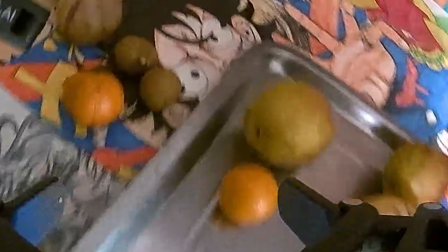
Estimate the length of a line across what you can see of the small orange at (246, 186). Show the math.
Actual size ≈ 3.6 cm
Opposite edges: (244, 226), (248, 162)
Size in the image = sqrt((248 - 244)^2 + (226 - 162)^2) = 64 px
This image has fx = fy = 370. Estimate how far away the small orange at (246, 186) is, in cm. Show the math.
Distance from the camera = focal length * actual size / size in the image = 370 * 3.6 / 64 = 20.8 cm
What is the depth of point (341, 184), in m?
0.23
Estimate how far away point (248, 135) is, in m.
0.22
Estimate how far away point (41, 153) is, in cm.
20.3
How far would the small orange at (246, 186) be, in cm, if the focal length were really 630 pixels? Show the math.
Distance from the camera = focal length * actual size / size in the image = 630 * 3.6 / 64 = 35.4 cm
